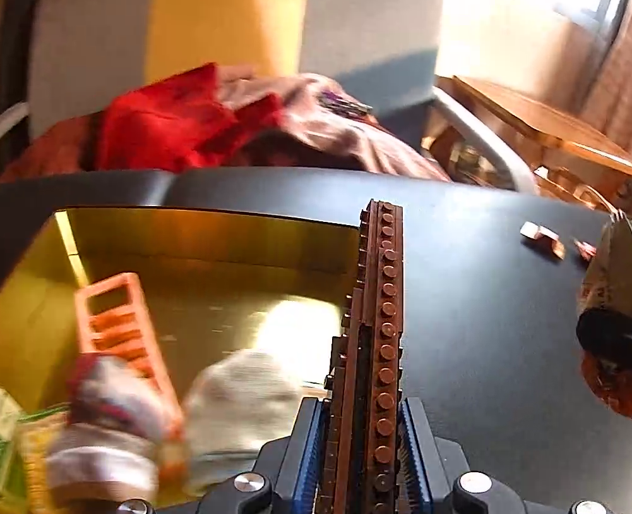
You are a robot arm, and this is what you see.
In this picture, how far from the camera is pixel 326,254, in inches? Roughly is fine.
Maybe 13 inches.
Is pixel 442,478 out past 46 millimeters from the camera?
Yes
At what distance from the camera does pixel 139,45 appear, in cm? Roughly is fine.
Roughly 80 centimeters from the viewpoint.
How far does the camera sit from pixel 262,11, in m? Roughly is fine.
Its depth is about 0.81 meters.
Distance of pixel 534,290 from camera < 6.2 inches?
No
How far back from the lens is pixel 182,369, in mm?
255 millimeters or so.
